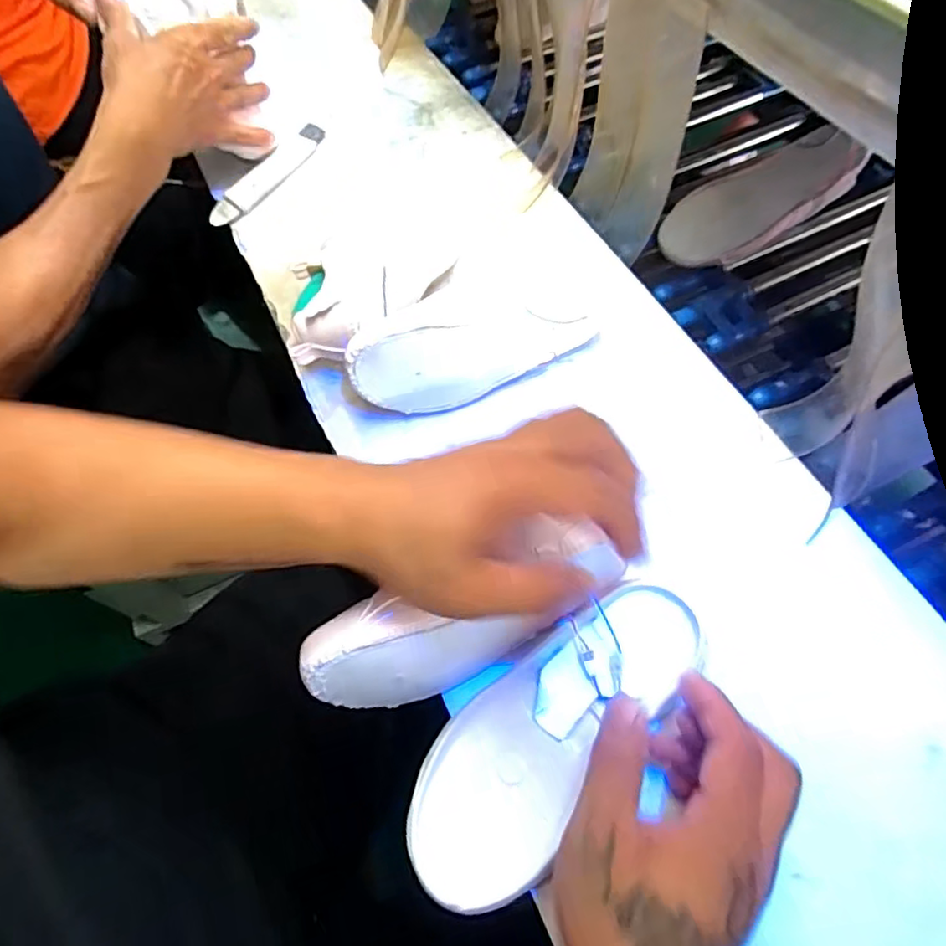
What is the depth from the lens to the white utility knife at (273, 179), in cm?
62.5
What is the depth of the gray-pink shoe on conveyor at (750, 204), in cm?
58.8
